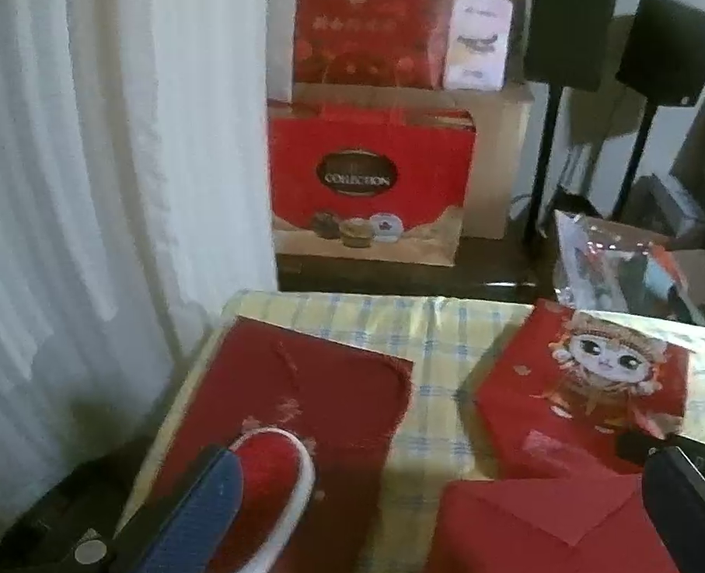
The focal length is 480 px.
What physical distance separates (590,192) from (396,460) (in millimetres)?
1048

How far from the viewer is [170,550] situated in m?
0.08

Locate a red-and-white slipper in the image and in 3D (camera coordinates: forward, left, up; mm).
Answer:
(259, 512), at (250, 58, -127)

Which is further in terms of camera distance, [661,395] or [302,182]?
[302,182]

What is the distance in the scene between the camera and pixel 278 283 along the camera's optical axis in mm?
759

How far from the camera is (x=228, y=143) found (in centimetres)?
50.4

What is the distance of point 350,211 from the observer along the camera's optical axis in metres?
0.72

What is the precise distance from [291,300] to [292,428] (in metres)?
0.15

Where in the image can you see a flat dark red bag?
[321,427]

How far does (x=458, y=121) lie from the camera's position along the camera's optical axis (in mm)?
640

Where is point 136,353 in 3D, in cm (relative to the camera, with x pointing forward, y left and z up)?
(48.3, 23.8, -6.8)

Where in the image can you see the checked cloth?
(360, 341)

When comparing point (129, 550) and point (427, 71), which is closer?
point (129, 550)

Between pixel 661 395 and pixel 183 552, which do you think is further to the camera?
pixel 661 395

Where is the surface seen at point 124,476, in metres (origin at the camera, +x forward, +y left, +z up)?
(0.512, 0.290, -0.223)

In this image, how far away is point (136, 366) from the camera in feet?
1.62

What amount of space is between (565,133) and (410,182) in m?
0.60

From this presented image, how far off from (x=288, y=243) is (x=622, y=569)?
68.9 centimetres

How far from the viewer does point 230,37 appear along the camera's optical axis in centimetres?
44.7

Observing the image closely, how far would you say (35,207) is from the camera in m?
0.34
